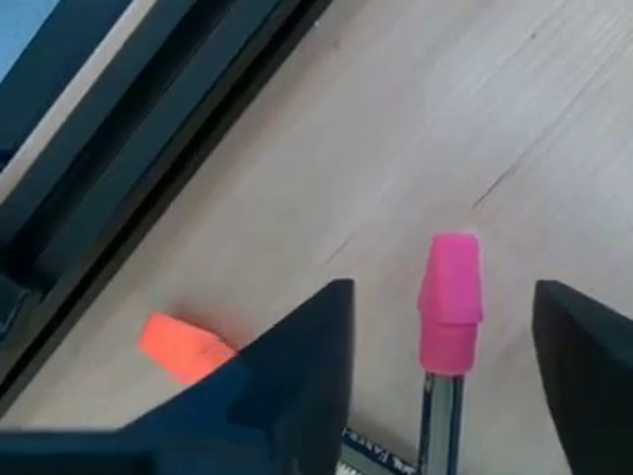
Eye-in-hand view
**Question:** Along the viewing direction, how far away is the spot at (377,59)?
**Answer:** It's about 4.9 in away.

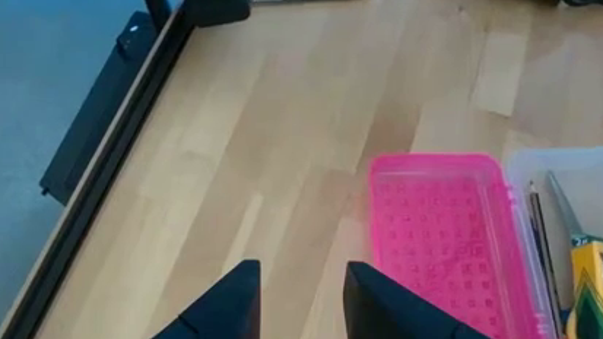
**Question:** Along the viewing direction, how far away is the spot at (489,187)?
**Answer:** It's about 19.4 in away.

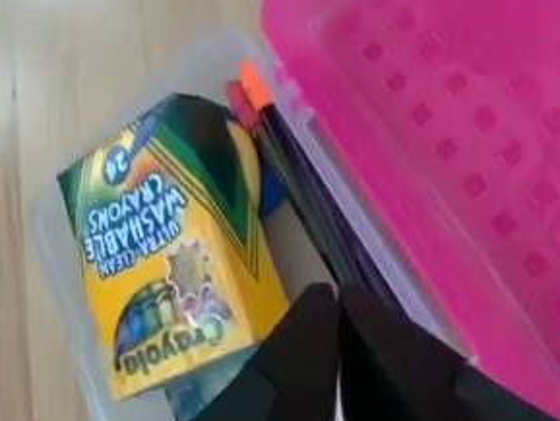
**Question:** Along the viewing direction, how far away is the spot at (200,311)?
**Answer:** It's about 8.6 in away.

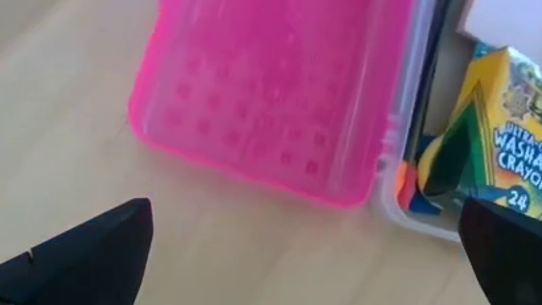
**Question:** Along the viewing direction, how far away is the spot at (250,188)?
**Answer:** It's about 9.7 in away.

